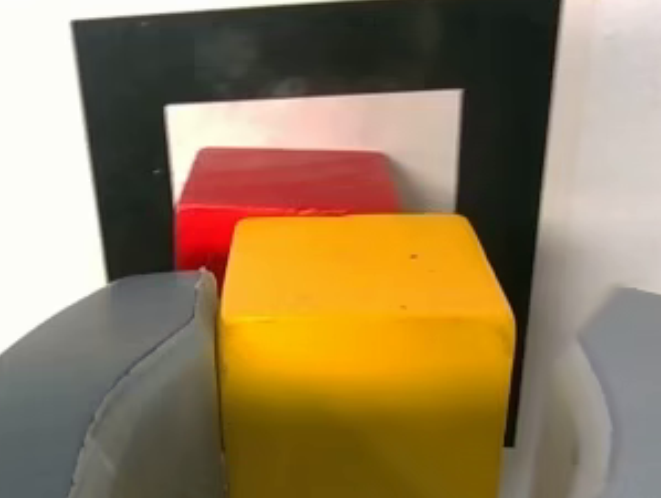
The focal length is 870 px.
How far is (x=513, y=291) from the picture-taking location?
7.99 inches

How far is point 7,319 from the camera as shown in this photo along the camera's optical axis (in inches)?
8.00

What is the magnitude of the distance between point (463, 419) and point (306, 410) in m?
0.021

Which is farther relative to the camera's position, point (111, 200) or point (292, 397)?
point (111, 200)

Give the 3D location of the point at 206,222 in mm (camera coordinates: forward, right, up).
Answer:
(154, -22, 5)

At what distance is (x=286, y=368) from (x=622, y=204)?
0.357 ft

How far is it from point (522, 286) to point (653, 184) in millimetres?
33

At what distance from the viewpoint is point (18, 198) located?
0.192m

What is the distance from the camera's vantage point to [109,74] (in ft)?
0.599

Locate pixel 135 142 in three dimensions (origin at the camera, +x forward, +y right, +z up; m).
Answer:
(0.188, -0.042, 0.023)

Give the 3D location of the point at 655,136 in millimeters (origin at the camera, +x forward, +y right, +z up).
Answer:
(191, 65, 22)

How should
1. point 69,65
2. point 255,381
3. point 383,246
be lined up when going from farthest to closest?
1. point 69,65
2. point 383,246
3. point 255,381

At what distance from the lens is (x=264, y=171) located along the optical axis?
175 mm

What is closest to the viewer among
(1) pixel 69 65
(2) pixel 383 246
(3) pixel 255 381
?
(3) pixel 255 381

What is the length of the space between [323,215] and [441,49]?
54 mm

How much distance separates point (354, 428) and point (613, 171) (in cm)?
10.3

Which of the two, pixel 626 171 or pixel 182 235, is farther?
pixel 626 171

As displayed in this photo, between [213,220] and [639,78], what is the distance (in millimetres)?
92

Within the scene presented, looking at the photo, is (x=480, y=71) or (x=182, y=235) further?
(x=480, y=71)

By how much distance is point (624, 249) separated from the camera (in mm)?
200

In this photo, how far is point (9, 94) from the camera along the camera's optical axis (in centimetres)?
18.4

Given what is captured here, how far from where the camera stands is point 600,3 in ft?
0.594

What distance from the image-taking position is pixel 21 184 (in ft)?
0.627
